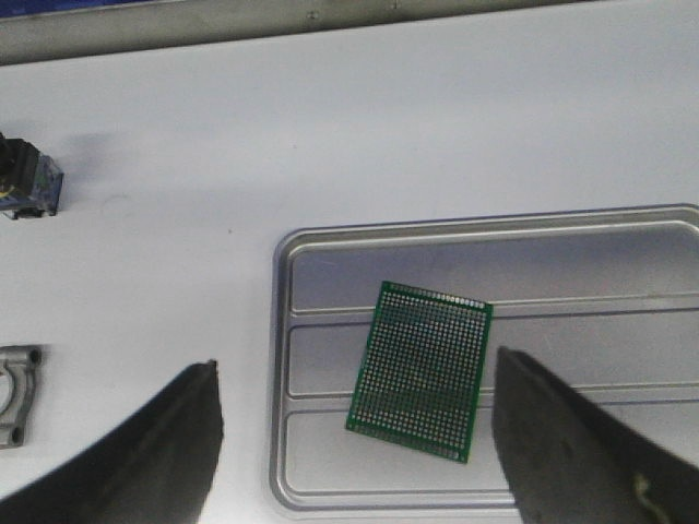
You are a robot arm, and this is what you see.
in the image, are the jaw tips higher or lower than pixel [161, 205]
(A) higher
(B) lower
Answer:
B
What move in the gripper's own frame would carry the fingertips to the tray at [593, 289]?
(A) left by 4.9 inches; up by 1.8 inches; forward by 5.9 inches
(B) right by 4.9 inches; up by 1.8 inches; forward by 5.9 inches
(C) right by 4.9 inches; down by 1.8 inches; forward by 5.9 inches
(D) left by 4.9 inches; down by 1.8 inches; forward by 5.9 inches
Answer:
C
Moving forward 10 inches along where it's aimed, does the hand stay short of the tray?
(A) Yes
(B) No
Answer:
B
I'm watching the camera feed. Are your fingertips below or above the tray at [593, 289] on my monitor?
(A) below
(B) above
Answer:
A
